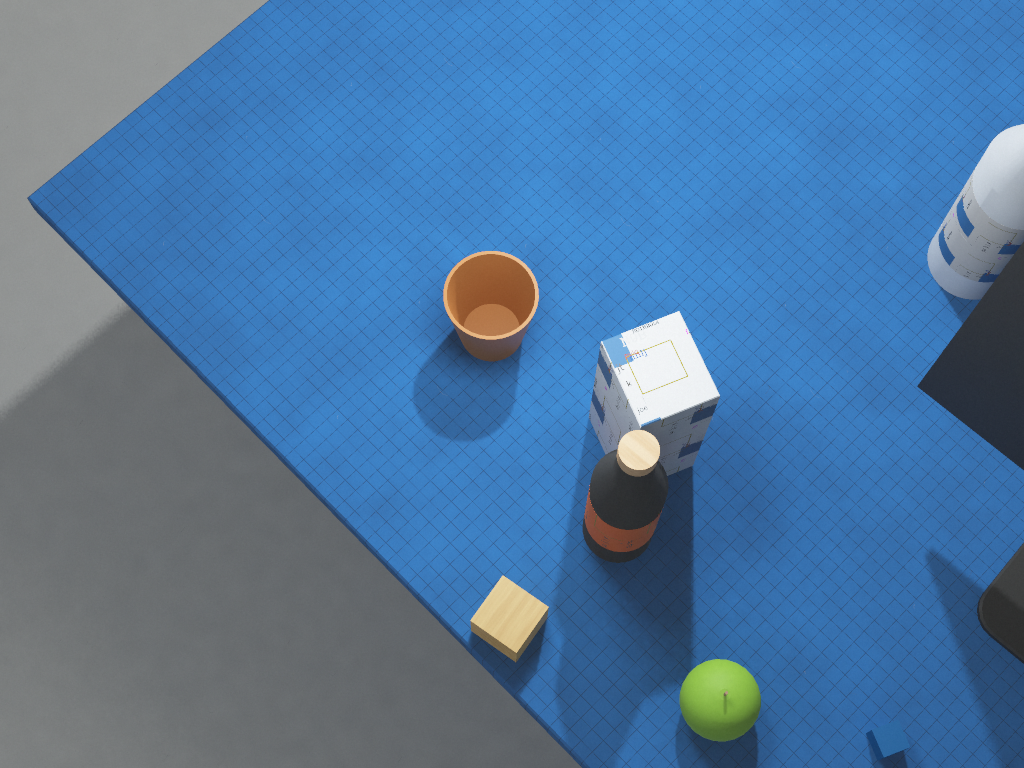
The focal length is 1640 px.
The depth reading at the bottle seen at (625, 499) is 1.23 meters.
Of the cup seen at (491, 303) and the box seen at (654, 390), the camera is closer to the box.
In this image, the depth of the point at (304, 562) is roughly 2.08 meters.
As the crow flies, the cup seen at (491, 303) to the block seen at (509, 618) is 0.29 meters.
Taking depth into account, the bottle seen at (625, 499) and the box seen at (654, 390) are 0.08 meters apart.
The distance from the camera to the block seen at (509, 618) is 1.32 meters.
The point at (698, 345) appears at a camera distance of 1.45 meters.
